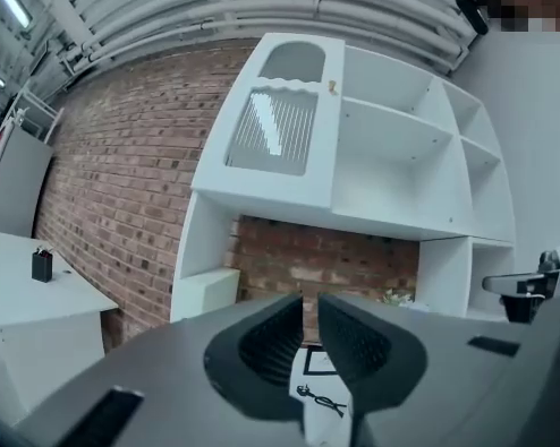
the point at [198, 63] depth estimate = 0.88 m
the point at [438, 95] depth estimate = 0.37 m
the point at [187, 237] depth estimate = 0.37 m
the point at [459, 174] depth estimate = 0.32 m
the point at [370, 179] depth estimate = 0.58 m
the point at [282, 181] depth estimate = 0.34 m
